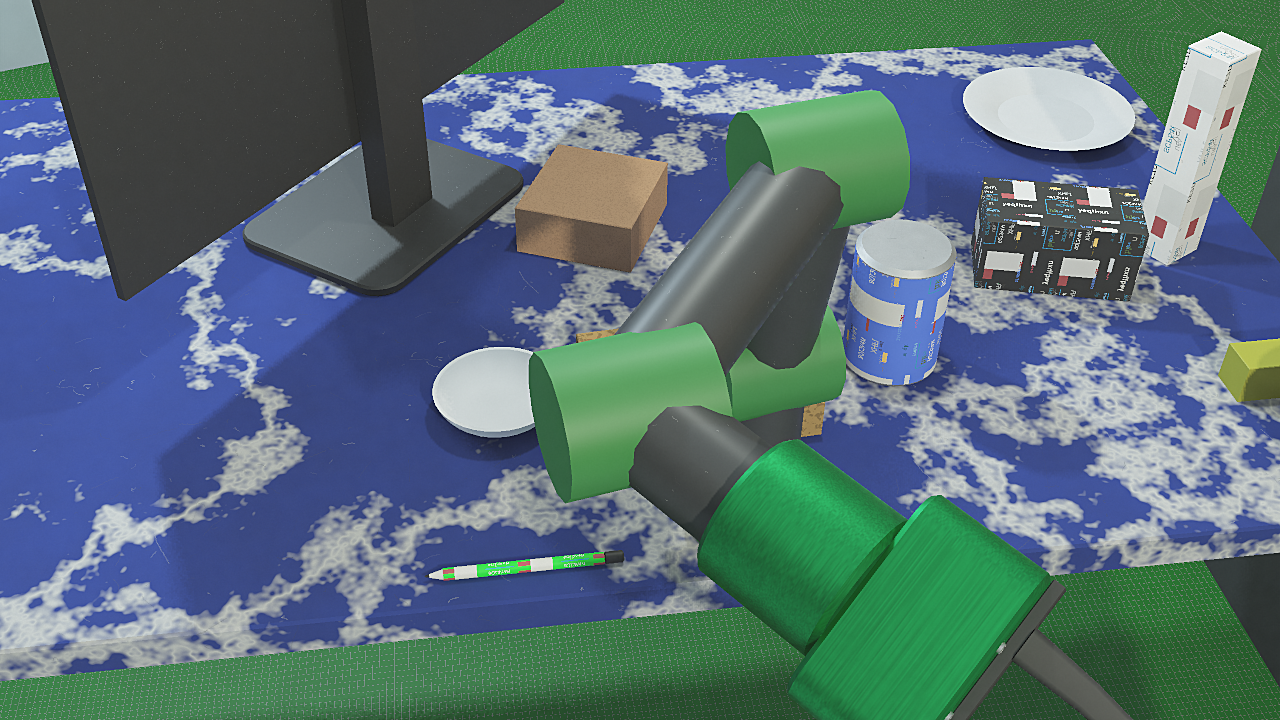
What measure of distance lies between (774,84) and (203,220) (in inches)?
25.22

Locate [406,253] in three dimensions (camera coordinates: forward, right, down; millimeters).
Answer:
(1179, -199, -91)

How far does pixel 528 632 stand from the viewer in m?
1.81

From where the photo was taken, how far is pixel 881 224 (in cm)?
104.1

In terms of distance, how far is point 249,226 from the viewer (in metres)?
1.21

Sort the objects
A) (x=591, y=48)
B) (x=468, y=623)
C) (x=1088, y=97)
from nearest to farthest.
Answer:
(x=468, y=623) < (x=1088, y=97) < (x=591, y=48)

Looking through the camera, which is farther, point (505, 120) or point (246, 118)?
point (505, 120)

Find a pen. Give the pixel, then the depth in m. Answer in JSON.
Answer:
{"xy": [528, 565], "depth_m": 0.911}

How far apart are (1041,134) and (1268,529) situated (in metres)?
0.52

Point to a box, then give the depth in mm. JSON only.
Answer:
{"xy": [1058, 239], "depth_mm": 1123}

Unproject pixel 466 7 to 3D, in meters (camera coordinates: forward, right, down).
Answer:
(1.239, -0.156, -0.316)

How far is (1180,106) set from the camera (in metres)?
1.12

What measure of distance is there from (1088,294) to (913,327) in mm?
216

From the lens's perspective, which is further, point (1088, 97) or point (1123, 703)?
point (1123, 703)

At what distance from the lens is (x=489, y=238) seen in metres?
1.22

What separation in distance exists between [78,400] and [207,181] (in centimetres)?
19.4

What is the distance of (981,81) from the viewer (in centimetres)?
141.3

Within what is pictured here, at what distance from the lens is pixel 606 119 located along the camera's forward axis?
137.7cm

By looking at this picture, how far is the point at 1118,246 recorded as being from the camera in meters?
1.12
